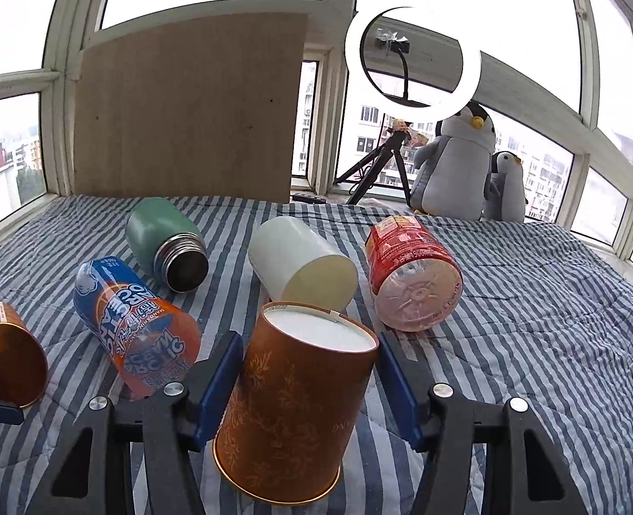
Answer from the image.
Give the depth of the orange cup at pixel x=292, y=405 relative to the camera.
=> 9.0 cm
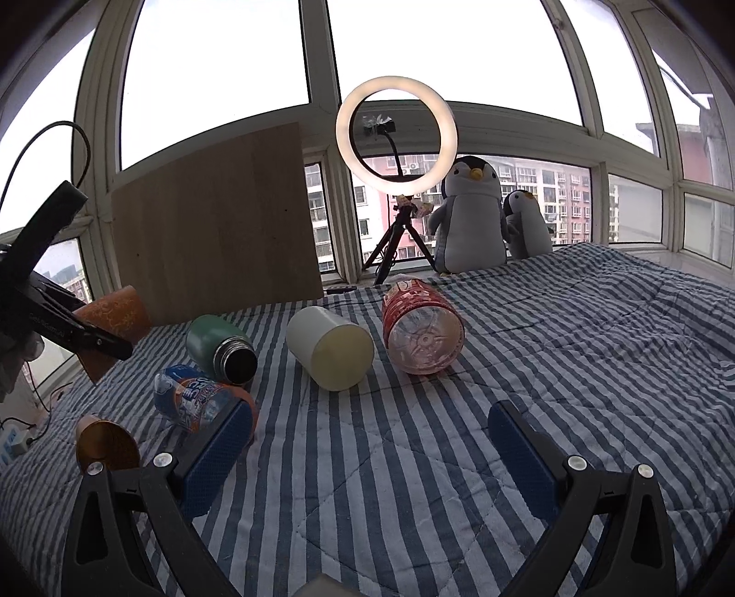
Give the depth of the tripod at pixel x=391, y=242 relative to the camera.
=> 58.8 cm
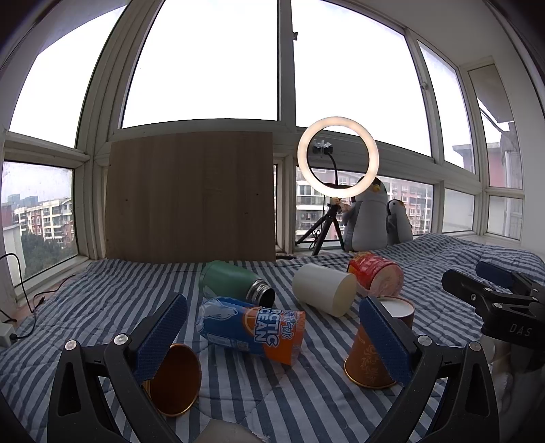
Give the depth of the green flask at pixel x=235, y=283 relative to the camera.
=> 31.7 cm
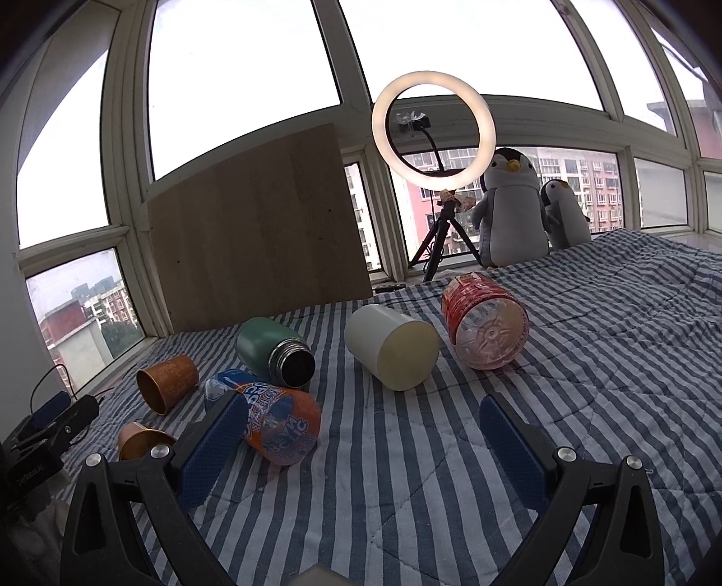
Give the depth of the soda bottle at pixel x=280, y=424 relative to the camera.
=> 20.0 cm
